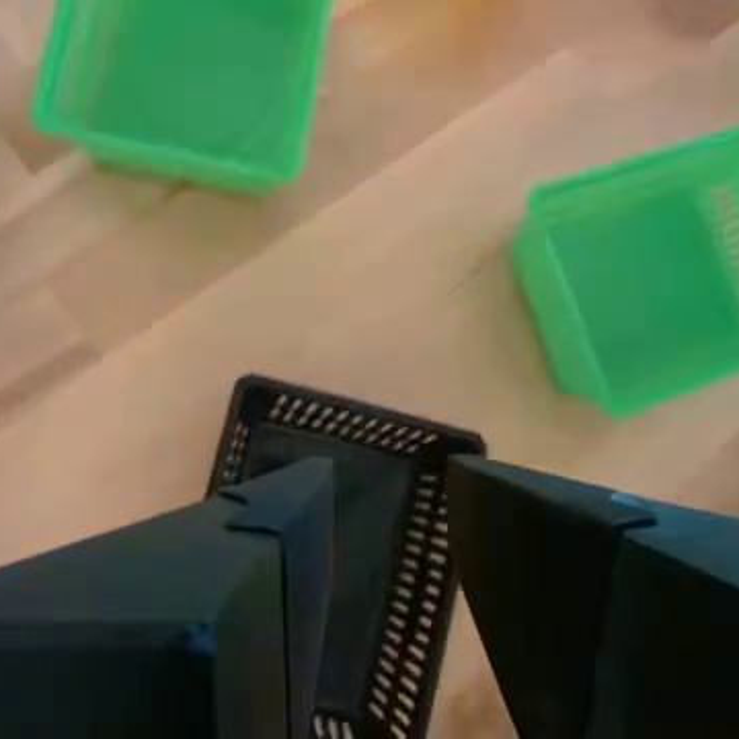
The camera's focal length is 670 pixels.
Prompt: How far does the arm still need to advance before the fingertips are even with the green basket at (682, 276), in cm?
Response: 27.4 cm

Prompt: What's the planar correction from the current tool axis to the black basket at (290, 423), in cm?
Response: Left: 2.6 cm, then down: 7.6 cm

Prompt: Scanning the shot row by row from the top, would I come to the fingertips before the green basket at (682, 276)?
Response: No

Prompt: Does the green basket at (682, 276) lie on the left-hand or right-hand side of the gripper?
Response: Right

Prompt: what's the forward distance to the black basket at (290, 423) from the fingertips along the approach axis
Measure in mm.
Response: 197 mm

